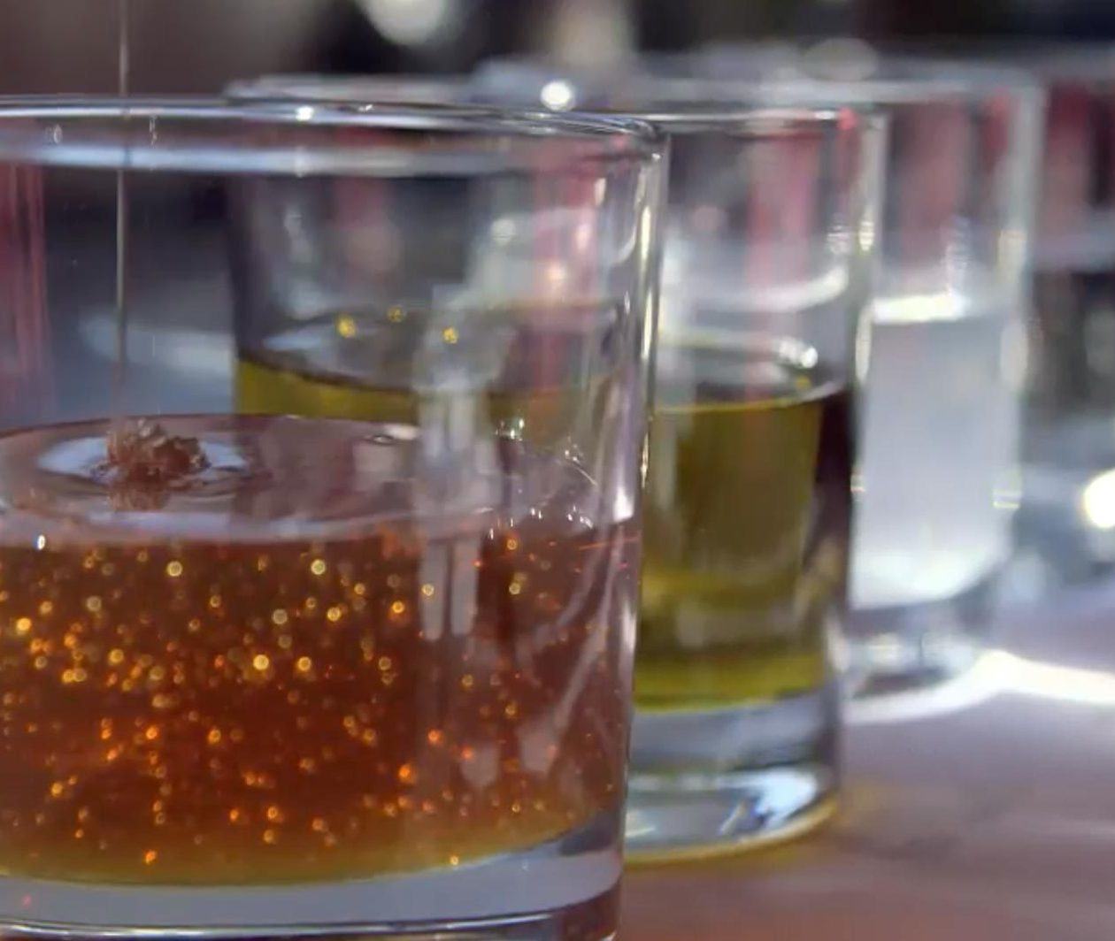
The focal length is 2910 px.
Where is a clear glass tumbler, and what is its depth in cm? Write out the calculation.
Pixel: (744, 457)
Edge pixels: (733, 847), (744, 111)
Span in the image = √((744 − 733)² + (847 − 111)²) = 736 px
Physical span ≈ 8.8 cm
Depth = focal length × physical span ÷ span in the image = 2910 × 8.8 ÷ 736 = 34.8 cm
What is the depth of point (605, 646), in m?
0.31
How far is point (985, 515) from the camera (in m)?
0.42
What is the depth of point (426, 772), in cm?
29.5
